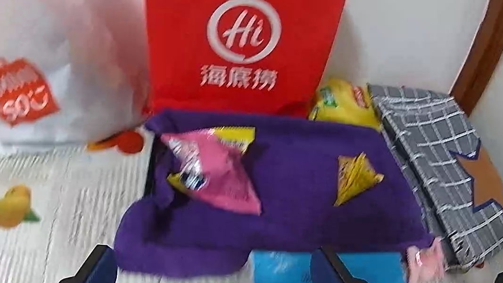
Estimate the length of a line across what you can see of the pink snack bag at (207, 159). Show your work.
True span ≈ 8.5 cm
Edges: (203, 130), (216, 207)
Apparent span = √((216 - 203)² + (207 - 130)²) = 78 px
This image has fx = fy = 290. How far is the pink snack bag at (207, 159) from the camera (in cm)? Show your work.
Distance from the camera = focal length · true span / apparent span = 290 · 8.5 / 78 = 31.6 cm
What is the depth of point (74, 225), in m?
0.29
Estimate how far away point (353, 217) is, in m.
0.32
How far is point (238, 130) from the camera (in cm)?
32.6
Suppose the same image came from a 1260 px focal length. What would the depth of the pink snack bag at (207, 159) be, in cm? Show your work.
Distance from the camera = focal length · true span / apparent span = 1260 · 8.5 / 78 = 137.3 cm
